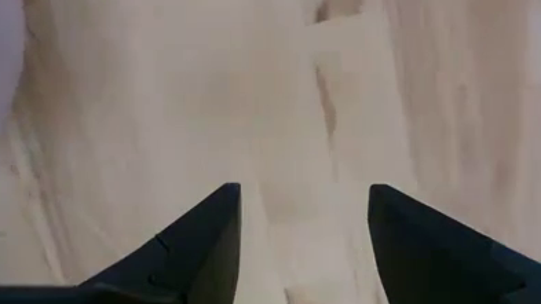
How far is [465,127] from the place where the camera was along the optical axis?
0.905 ft

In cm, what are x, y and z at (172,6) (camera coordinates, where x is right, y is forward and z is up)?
(-5.7, 25.3, 8.5)

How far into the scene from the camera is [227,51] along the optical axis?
259 millimetres

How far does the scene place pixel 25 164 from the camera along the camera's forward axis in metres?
0.259

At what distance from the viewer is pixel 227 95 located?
26.3 cm

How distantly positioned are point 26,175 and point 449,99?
25.8 centimetres

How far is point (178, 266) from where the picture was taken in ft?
0.214

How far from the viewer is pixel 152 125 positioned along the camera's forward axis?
0.863ft

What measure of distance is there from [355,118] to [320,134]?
0.023 metres

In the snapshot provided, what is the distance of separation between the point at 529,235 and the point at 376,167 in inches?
4.31

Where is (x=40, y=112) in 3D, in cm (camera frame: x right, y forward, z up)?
(-13.5, 25.5, 2.3)

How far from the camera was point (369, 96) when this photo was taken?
0.876ft

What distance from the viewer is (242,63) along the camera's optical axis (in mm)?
260

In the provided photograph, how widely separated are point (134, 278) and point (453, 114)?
25.2 centimetres

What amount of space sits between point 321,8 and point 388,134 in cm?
8.5

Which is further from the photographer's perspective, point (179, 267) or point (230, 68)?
point (230, 68)

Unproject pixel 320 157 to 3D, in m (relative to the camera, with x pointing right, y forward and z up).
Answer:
(0.030, 0.273, -0.003)

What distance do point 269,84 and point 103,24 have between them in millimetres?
102

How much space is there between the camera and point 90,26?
0.251 meters

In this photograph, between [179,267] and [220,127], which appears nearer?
[179,267]
